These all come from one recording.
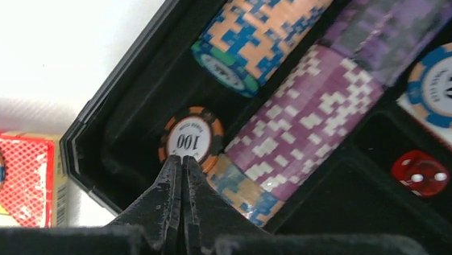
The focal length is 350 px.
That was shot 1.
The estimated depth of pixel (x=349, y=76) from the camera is 155 millimetres.
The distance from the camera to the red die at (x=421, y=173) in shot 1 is 183 millimetres.
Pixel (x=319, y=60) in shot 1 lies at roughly 160 millimetres from the camera.
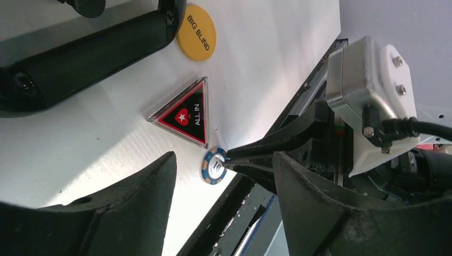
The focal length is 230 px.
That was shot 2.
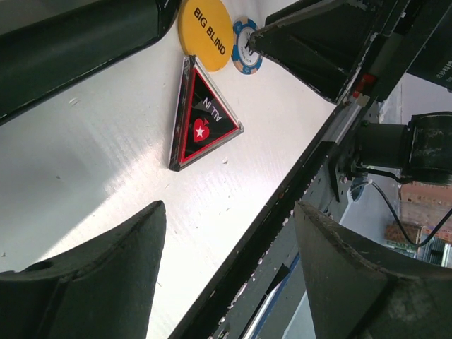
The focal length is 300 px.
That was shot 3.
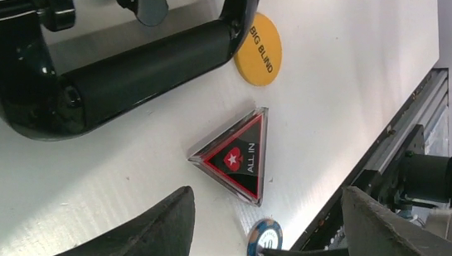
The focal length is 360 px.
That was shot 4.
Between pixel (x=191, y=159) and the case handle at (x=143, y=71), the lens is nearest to the case handle at (x=143, y=71).
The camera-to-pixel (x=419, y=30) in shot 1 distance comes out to 153 millimetres.
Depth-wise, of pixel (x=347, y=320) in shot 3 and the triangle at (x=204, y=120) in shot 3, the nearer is pixel (x=347, y=320) in shot 3.
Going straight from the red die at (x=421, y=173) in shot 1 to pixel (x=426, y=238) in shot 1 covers 40 millimetres.
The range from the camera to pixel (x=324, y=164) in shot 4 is 327 millimetres.
